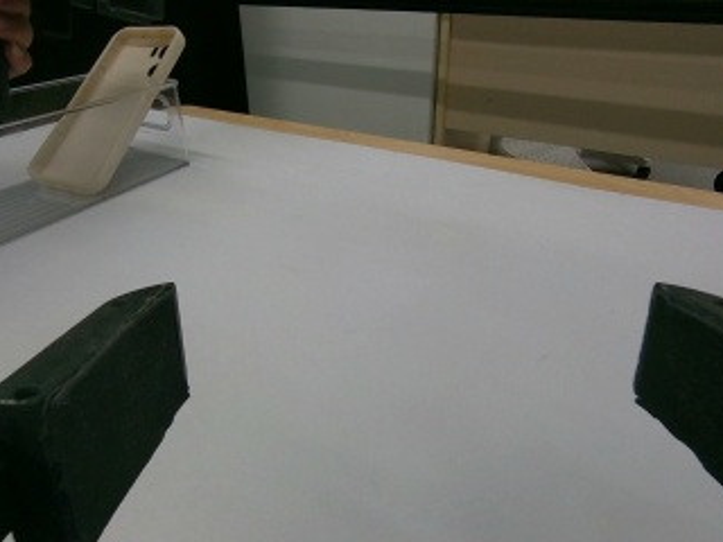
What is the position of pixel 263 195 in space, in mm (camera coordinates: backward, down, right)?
(-395, -61, -79)

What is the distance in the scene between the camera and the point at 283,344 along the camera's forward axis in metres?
0.244

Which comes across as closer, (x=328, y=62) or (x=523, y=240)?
(x=523, y=240)

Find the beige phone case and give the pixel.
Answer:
(100, 107)

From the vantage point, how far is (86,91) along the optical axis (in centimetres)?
43.7

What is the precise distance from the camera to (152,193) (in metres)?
0.404

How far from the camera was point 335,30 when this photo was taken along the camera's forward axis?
1.544 meters

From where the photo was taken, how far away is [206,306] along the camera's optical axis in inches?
10.71

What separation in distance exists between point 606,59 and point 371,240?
1213mm

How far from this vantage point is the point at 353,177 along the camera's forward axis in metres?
0.424

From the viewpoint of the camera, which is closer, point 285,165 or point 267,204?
point 267,204

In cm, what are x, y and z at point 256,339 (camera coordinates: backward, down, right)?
(-24.7, 3.5, -5.3)

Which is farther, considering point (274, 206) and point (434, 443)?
point (274, 206)

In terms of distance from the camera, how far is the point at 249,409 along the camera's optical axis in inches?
8.23

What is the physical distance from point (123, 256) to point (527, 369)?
255 mm

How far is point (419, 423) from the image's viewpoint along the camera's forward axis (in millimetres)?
201

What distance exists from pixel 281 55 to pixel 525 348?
1.684m

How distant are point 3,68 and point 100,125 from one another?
0.273 feet
